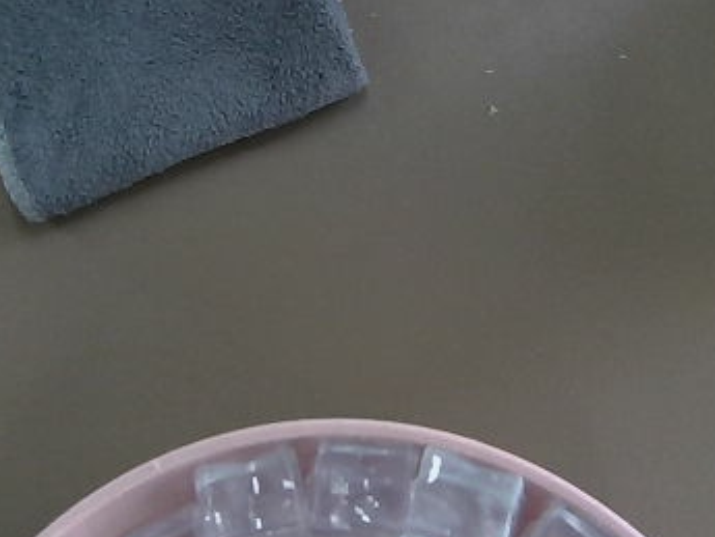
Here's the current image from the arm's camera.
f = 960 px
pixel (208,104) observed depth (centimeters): 31.2
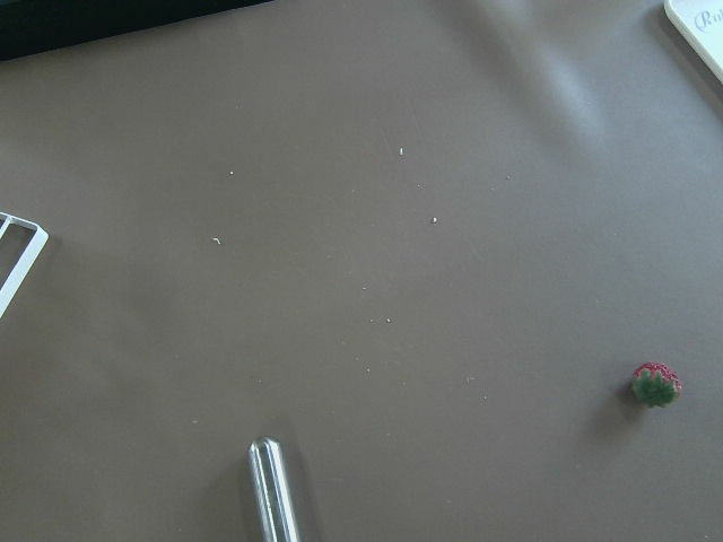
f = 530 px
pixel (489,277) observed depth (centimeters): 42.4
